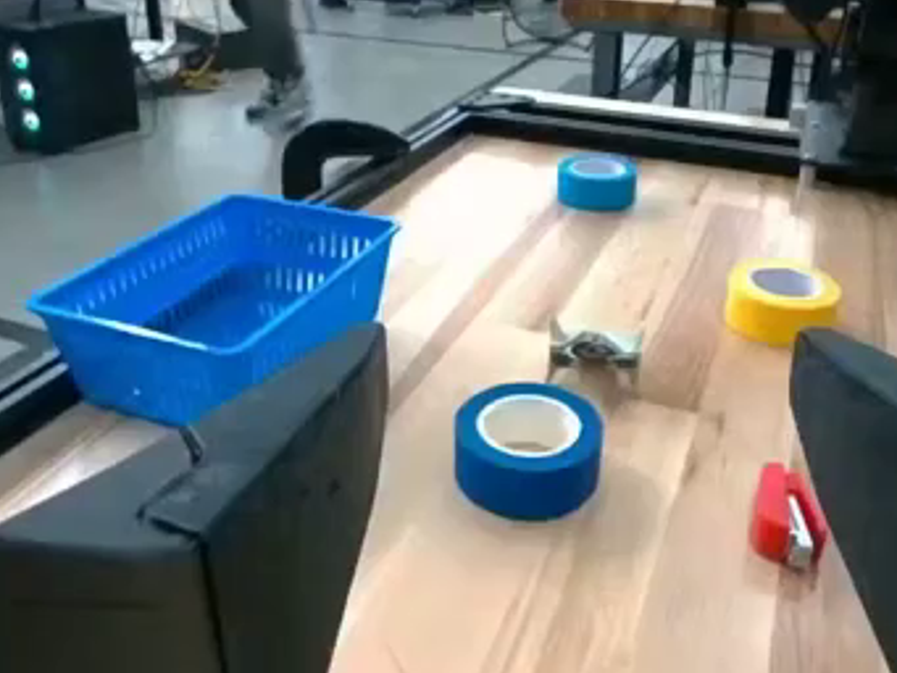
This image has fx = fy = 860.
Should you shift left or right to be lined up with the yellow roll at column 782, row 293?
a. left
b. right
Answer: b
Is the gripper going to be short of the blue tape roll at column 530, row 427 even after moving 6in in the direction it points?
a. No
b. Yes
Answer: b
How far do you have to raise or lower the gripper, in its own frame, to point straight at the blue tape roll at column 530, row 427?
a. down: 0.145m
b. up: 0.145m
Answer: a
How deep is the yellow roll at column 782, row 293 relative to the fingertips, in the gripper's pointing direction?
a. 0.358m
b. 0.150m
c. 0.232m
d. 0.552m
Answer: a
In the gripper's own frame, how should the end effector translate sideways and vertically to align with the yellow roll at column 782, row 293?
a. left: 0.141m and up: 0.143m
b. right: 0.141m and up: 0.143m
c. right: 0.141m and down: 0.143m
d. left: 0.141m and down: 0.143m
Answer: c
